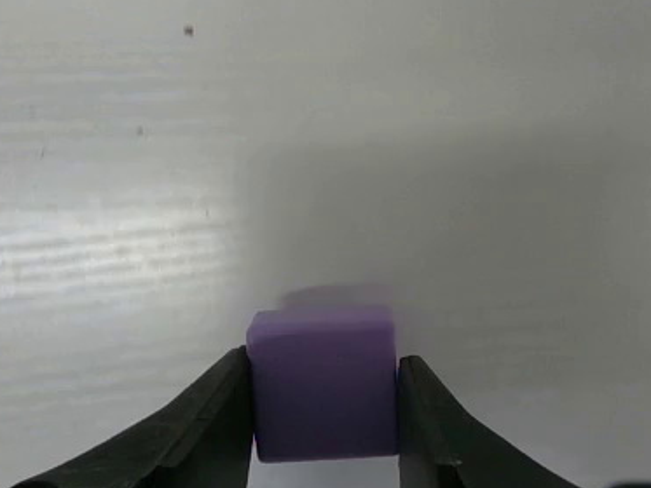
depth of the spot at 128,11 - 0.150 m
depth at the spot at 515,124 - 0.151 m
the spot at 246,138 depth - 0.153 m
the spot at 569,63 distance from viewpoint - 0.150 m
